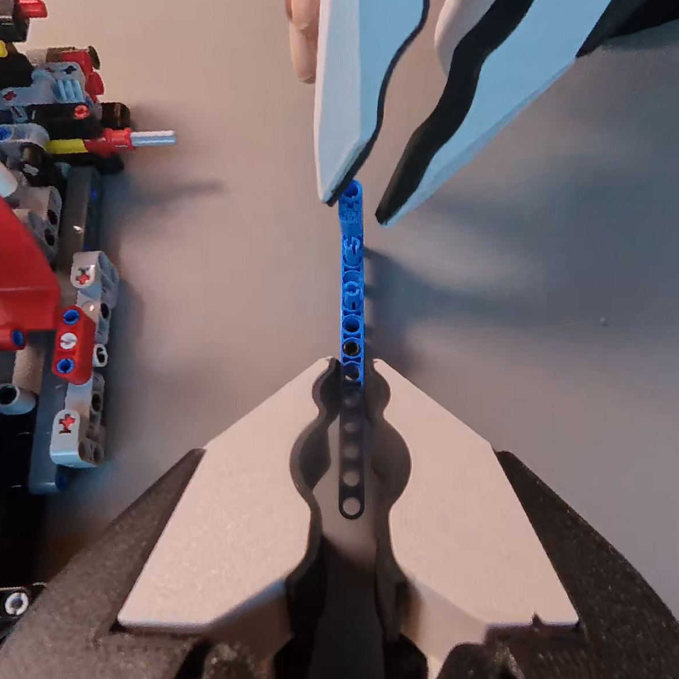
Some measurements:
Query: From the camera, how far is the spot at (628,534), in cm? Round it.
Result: Roughly 13 centimetres from the viewpoint.
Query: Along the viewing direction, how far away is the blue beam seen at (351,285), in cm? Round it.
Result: The depth is 15 centimetres.
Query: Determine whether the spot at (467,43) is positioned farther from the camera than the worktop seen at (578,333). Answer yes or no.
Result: no
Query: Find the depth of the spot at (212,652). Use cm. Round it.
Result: Around 6 centimetres.
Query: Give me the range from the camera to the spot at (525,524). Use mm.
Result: It's roughly 74 millimetres from the lens.
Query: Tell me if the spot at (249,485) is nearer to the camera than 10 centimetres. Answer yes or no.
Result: yes
